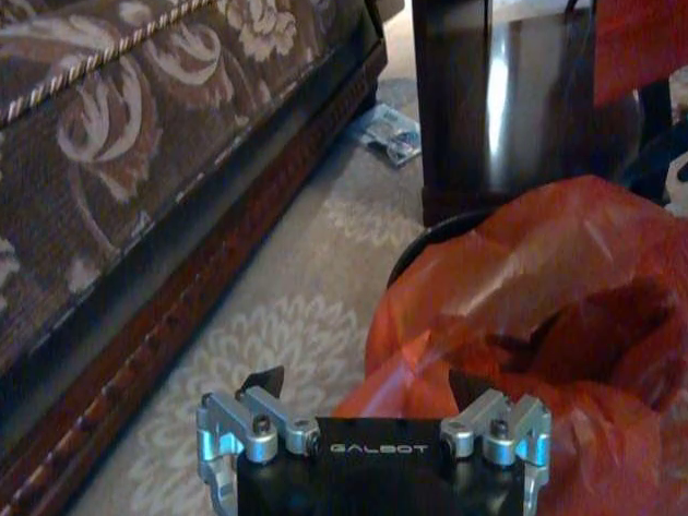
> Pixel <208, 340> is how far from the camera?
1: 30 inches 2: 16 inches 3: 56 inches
1
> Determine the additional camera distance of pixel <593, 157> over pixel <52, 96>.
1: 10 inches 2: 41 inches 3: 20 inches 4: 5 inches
1
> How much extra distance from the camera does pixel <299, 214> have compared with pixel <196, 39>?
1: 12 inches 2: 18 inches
2
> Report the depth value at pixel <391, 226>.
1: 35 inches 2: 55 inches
1
